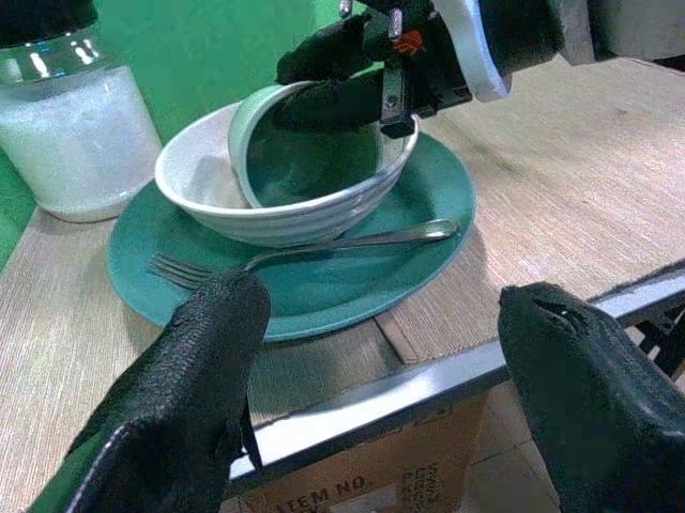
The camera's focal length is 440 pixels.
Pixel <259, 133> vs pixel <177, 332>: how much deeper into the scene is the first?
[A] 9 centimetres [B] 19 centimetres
B
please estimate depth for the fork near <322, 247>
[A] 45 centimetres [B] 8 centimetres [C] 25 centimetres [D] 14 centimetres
C
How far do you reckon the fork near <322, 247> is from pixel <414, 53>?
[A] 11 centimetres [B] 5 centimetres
A
